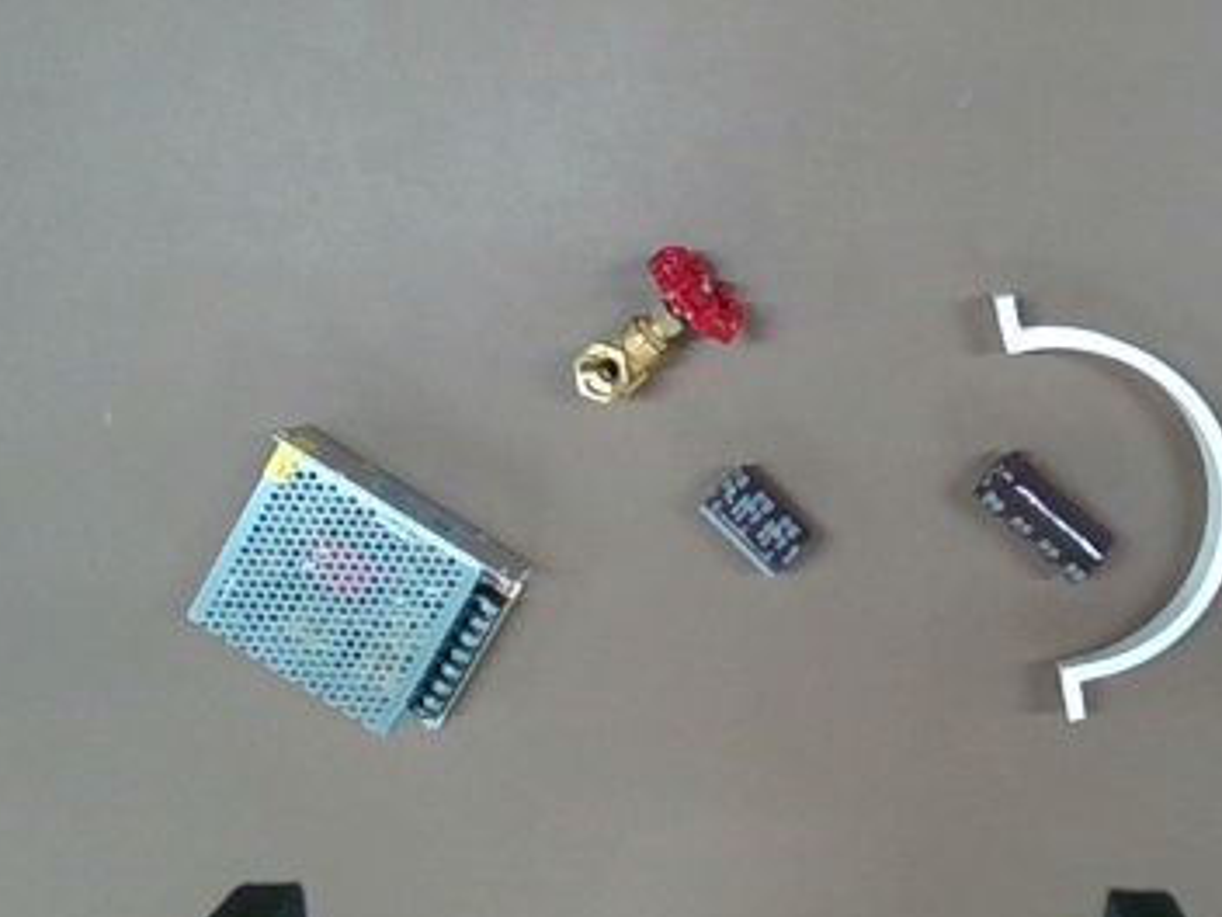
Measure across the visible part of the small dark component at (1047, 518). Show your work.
True size ≈ 6.2 cm
Opposite edges: (992, 471), (1097, 561)
Size in the image = √((1097 - 992)² + (561 - 471)²) = 138 px
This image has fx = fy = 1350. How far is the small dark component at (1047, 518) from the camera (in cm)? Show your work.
Depth = focal length × true size / size in the image = 1350 × 6.2 / 138 = 60.7 cm
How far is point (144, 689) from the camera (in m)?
0.672
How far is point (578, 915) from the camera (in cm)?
67.4
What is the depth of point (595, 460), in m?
0.641
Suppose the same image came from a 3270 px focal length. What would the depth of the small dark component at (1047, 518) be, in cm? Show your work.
Depth = focal length × true size / size in the image = 3270 × 6.2 / 138 = 146.9 cm
